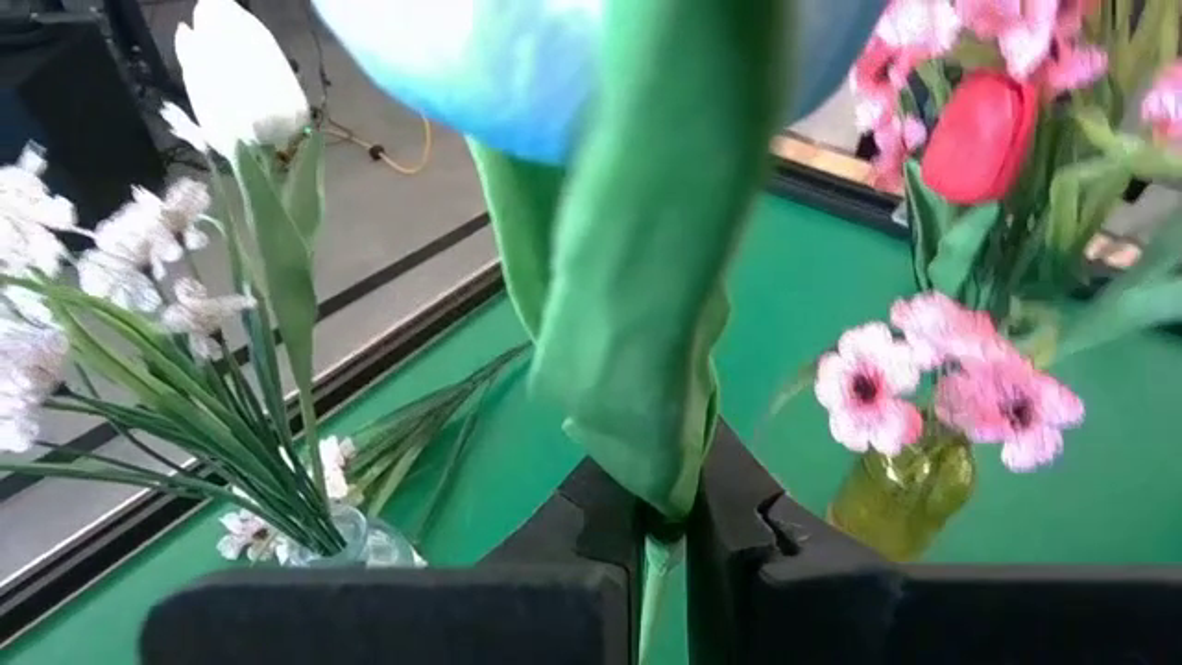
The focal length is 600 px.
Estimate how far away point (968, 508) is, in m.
0.450
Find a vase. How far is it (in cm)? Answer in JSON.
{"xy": [905, 492], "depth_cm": 34.9}
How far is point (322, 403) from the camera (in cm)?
47.0
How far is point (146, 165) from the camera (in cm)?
222.6
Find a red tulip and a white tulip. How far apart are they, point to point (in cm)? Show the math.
Red tulip: pixel (974, 156), depth ≈ 19.9 cm
White tulip: pixel (248, 100), depth ≈ 19.8 cm
Gap across the image ≈ 24.4 cm
Depth gap = 19.9 - 19.8 = 0.1 cm
Straight-line distance = √(gap across the image² + depth gap²) = √(24.4² + 0.1²) = 24.4 cm
